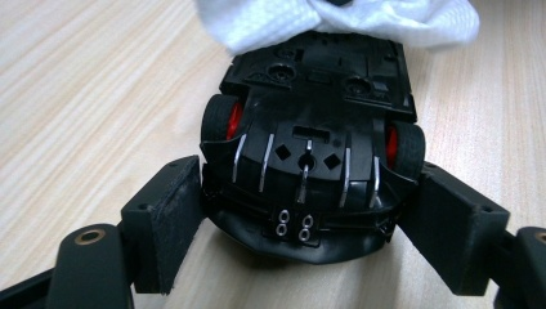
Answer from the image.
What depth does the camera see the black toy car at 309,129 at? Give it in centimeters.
About 7.7 cm from the camera.
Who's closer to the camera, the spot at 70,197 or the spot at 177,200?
the spot at 177,200
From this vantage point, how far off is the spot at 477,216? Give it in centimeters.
Roughly 6.2 cm.
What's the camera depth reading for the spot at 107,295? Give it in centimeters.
Roughly 4.6 cm.
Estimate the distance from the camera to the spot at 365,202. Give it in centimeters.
Roughly 7.3 cm.
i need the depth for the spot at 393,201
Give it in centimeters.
About 7.6 cm.
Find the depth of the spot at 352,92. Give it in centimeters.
Looks like 8.5 cm.
